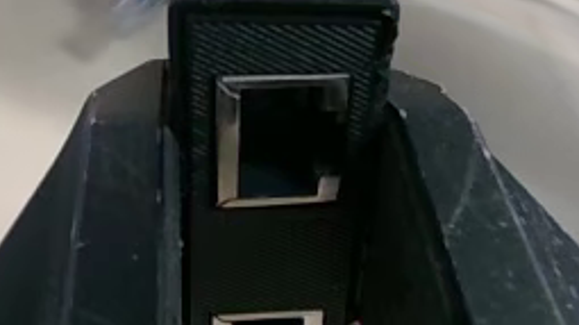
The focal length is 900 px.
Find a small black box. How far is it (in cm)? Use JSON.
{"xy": [284, 10], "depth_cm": 7.4}
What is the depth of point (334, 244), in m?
0.083
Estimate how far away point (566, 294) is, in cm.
6.3
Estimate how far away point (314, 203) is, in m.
0.081
